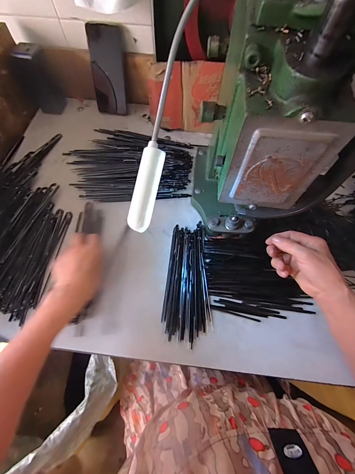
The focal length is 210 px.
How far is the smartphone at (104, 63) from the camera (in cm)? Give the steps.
Edge pixels: (103, 23), (112, 114)
True size across the view ≈ 21.4 cm
Size in pixels = √((112 - 103)² + (114 - 23)²) = 91 px
Distance from the camera = focal length · true size / size in pixels = 210 · 21.4 / 91 = 49.4 cm
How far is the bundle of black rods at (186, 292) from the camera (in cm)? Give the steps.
Edge pixels: (190, 229), (190, 347)
True size across the view ≈ 20.3 cm
Size in pixels = 347 - 229 = 118 px
Distance from the camera = focal length · true size / size in pixels = 210 · 20.3 / 118 = 36.1 cm
